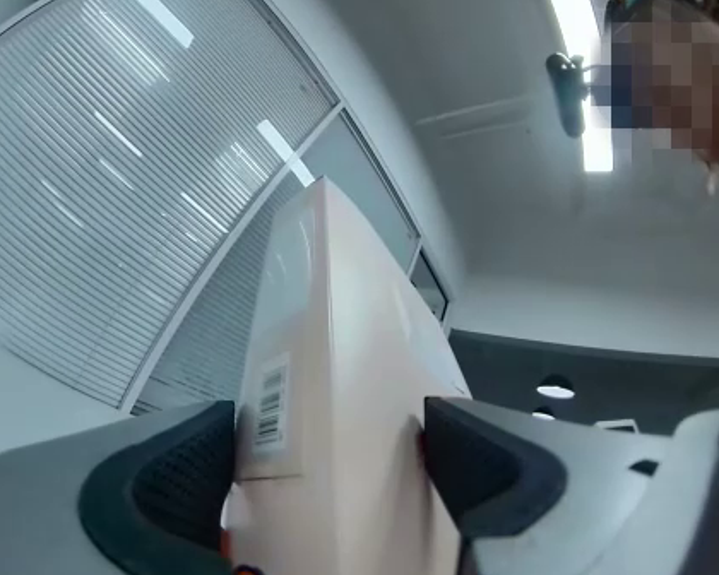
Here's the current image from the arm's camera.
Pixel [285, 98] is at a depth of 0.9 m.
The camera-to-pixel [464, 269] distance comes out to 2.7 m.
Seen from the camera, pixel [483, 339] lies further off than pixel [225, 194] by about 1.6 m.
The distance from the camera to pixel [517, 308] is 2.3 m.
